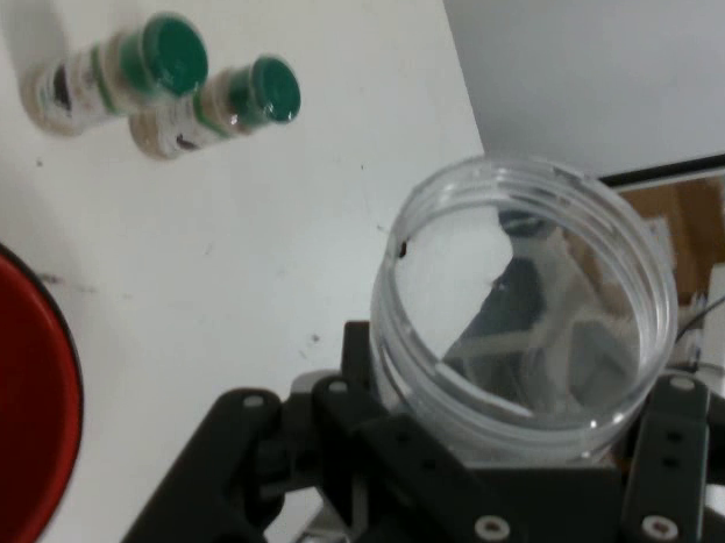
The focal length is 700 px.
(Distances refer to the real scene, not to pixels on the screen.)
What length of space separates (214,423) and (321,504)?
41.5 cm

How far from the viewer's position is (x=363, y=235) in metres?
0.612

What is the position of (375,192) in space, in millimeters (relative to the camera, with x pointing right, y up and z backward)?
(12, 72, -635)

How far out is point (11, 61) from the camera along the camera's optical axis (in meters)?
0.368

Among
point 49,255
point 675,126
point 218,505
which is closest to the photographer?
point 218,505

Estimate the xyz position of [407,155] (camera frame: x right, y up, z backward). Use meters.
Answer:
(0.044, 0.114, -0.688)

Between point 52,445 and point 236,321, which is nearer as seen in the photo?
point 52,445

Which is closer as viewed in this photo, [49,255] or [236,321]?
[49,255]

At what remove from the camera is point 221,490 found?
0.113 metres

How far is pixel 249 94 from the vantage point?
14.73 inches

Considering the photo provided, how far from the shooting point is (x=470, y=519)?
9.6cm

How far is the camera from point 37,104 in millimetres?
365

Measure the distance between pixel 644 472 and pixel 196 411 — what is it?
1.192 feet

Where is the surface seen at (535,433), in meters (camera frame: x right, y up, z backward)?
(0.036, -0.034, -0.147)

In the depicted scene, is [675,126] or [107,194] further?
[675,126]

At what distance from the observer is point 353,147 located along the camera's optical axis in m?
0.615

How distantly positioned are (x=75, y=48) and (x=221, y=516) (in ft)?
1.195

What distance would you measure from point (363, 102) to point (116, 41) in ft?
1.085

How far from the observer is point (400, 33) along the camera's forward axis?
0.706 meters

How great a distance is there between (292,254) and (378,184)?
14.4cm

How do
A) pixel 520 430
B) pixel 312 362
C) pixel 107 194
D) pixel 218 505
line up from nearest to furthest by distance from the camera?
pixel 218 505, pixel 520 430, pixel 107 194, pixel 312 362

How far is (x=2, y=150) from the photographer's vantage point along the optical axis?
360 millimetres

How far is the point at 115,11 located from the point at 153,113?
69mm
